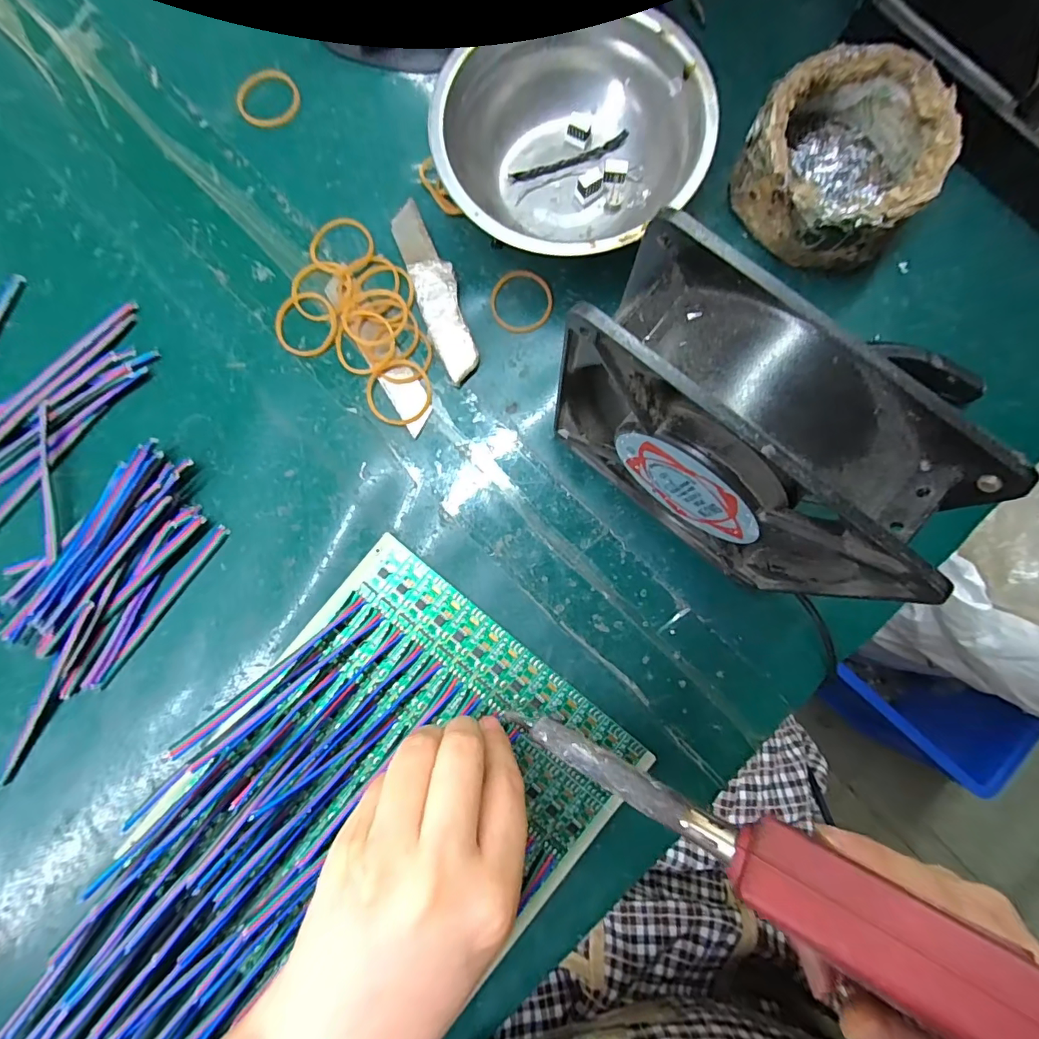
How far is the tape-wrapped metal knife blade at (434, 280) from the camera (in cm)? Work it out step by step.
Edges: (405, 202), (466, 378)
Actual size ~ 9.6 cm
Size in the image = sqrt((466 - 405)**2 + (378 - 202)**2) = 186 px
Focal length ~ 480 px
Distance from the camera = focal length * actual size / size in the image = 480 * 9.6 / 186 = 24.8 cm
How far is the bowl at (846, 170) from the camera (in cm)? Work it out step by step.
Edges: (736, 160), (958, 159)
Actual size ~ 10.6 cm
Size in the image = sqrt((958 - 736)**2 + (160 - 159)**2) = 222 px
Distance from the camera = focal length * actual size / size in the image = 480 * 10.6 / 222 = 22.9 cm
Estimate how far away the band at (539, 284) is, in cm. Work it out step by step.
Edges: (489, 302), (554, 302)
Actual size ~ 3.4 cm
Size in the image = 554 - 489 = 65 px
Distance from the camera = focal length * actual size / size in the image = 480 * 3.4 / 65 = 25.1 cm
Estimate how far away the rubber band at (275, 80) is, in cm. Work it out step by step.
Edges: (234, 99), (301, 98)
Actual size ~ 3.7 cm
Size in the image = sqrt((301 - 234)**2 + (99 - 98)**2) = 67 px
Distance from the camera = focal length * actual size / size in the image = 480 * 3.7 / 67 = 26.5 cm
